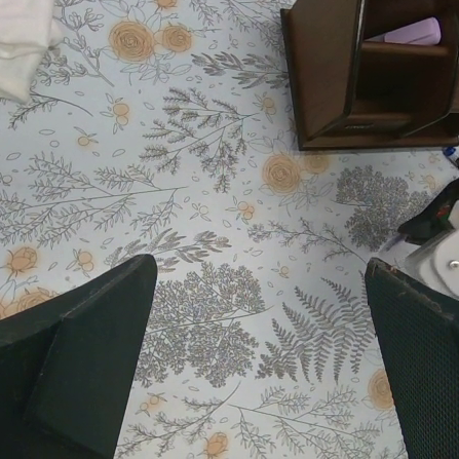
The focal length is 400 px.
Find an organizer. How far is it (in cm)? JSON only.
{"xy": [364, 93], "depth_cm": 40.6}
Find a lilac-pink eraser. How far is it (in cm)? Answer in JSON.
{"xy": [423, 32], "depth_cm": 34.0}
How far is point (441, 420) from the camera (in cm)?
8.5
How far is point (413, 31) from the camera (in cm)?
34.3
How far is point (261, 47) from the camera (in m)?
0.40
